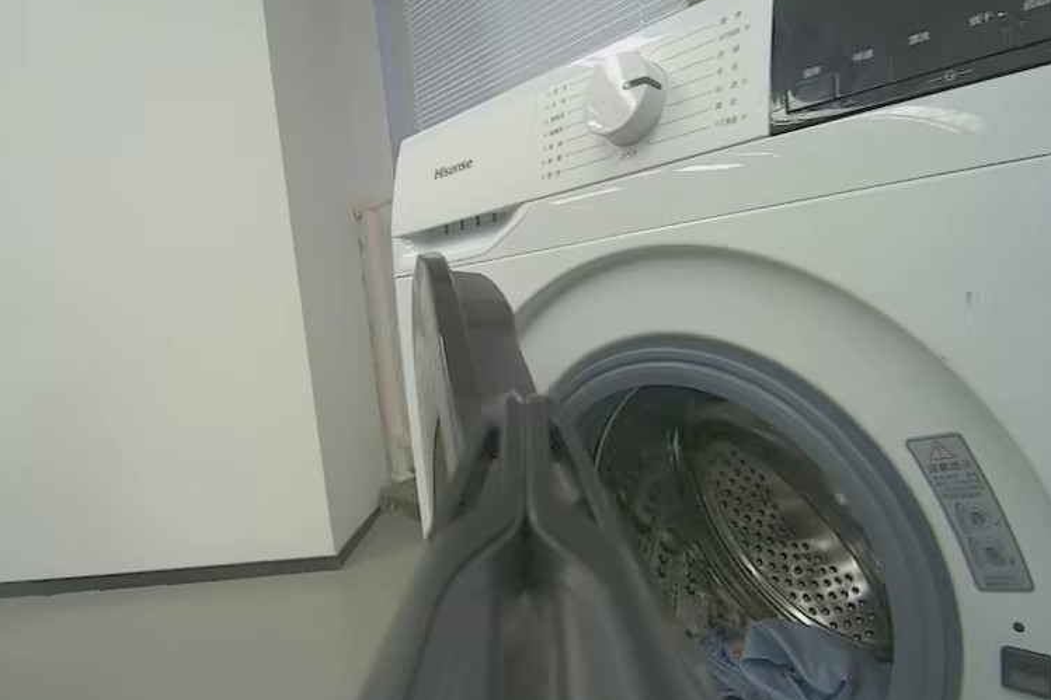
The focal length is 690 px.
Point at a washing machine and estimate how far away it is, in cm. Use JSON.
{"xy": [874, 227], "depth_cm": 31.1}
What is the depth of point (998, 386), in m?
0.299
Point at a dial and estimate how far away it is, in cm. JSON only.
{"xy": [625, 90], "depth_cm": 39.1}
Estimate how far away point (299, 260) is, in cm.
151.2
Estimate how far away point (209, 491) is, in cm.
157.1
